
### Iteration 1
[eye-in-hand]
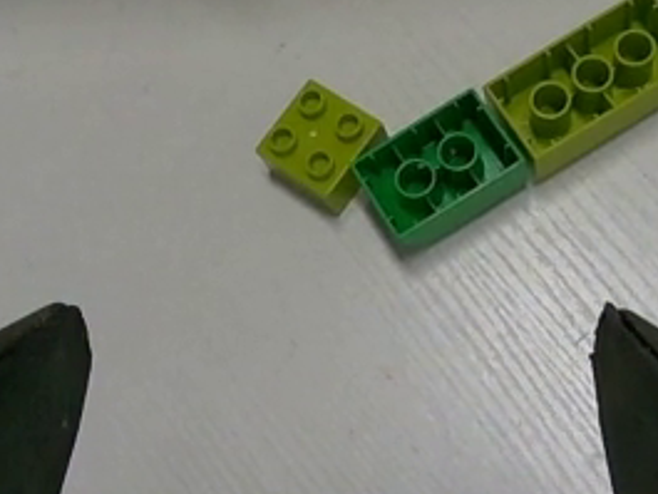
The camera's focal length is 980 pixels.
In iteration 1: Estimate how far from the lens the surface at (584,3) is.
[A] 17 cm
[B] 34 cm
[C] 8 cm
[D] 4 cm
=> [B]

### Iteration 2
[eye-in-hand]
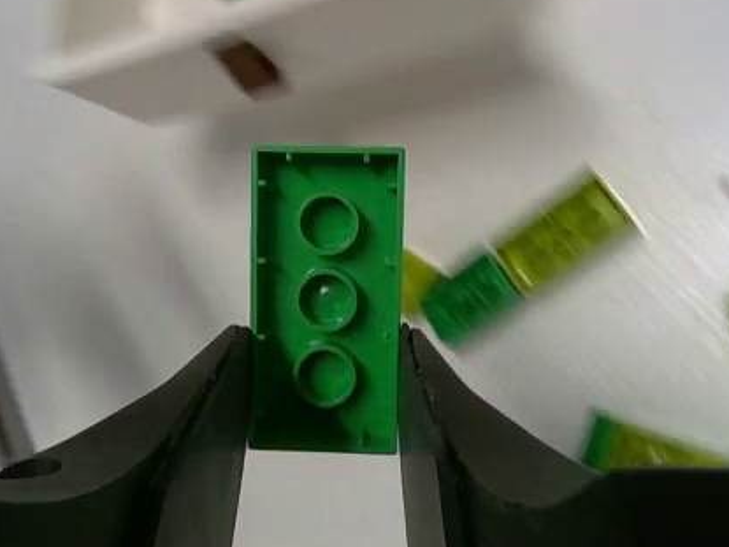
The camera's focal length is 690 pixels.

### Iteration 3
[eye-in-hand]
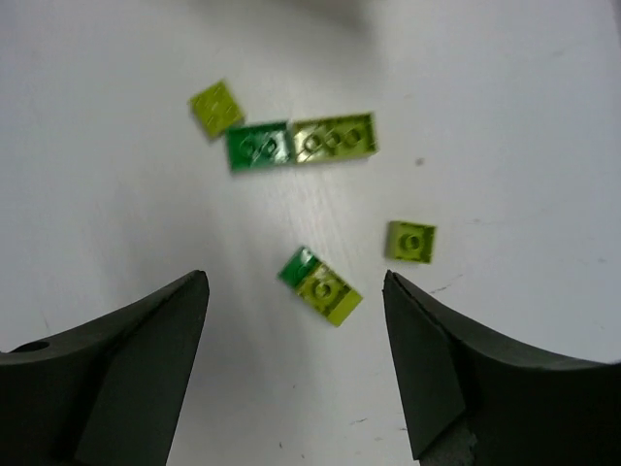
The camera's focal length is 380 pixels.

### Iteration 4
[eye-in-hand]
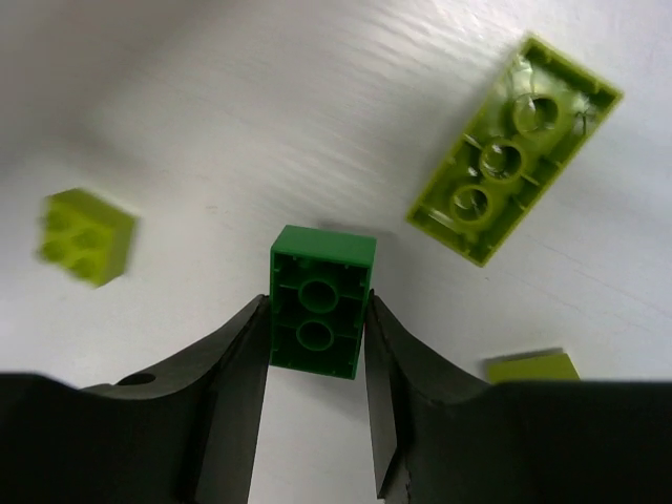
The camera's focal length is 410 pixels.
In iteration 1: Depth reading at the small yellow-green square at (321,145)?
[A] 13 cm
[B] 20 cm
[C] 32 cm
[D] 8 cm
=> [C]

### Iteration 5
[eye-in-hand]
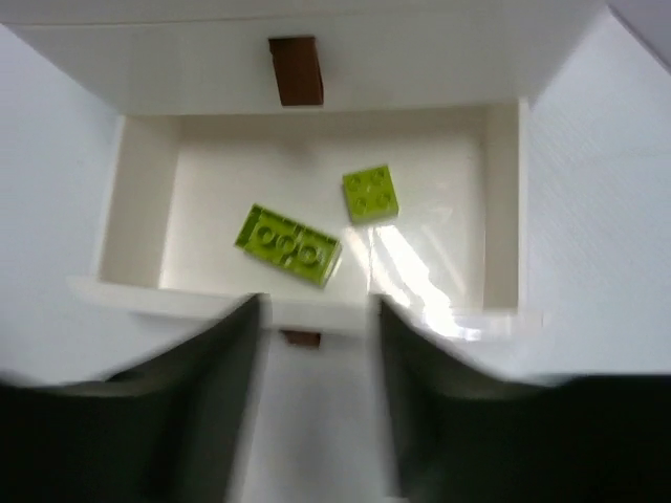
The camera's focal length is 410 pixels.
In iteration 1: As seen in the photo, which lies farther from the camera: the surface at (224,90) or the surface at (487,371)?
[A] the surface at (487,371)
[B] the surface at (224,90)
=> [B]
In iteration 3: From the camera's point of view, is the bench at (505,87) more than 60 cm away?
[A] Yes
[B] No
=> [B]

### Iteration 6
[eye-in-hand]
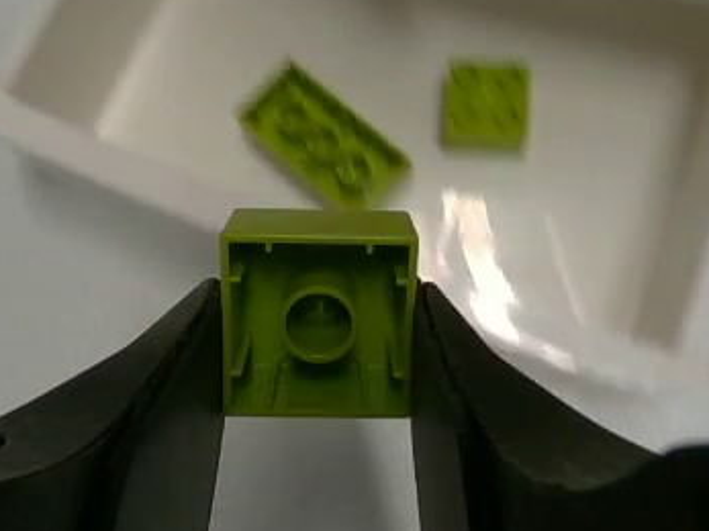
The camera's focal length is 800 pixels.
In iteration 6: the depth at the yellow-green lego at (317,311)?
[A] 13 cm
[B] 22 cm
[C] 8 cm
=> [A]
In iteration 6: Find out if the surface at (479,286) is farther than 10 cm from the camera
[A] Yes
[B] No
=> [A]
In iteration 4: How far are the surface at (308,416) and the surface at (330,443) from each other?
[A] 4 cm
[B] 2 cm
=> [B]
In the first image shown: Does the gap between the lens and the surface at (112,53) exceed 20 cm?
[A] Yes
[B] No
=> [A]
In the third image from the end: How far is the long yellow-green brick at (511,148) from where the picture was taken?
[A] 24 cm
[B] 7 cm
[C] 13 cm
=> [C]
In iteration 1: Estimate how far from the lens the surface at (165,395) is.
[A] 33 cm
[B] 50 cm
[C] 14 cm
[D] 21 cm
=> [A]
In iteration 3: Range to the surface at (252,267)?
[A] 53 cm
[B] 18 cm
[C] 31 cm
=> [C]
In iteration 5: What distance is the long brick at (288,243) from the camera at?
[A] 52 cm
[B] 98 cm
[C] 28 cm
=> [C]
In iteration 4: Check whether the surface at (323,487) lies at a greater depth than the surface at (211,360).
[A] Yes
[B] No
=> [A]
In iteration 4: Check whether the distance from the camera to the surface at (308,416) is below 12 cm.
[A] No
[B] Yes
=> [A]
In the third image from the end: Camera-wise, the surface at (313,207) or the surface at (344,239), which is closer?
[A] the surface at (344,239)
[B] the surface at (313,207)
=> [A]
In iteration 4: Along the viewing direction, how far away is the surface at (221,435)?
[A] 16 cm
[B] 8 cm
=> [B]
